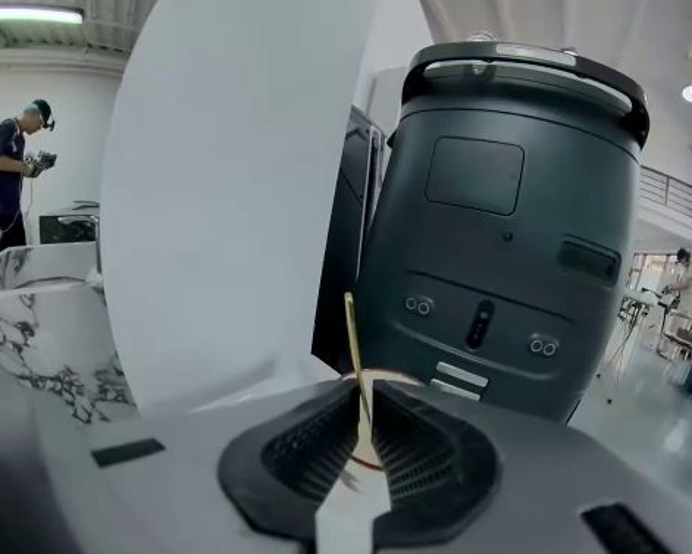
What's the z-distance of the spot at pixel (466,338) from the camera? Reply in plain English.
Answer:
About 34.8 cm from the camera.
what is distance of the spot at pixel (249,93) to the camera
Reply in plain English.
Answer:
The camera is 15.9 cm from the spot at pixel (249,93).
How far does the spot at pixel (169,235) lie from the point of view of this shot? Reply in plain English.
Answer:
The depth is 15.7 cm.
Where along the depth axis is the spot at pixel (535,334), counting from the camera? Reply in plain English.
Answer:
Maybe 28.6 cm.
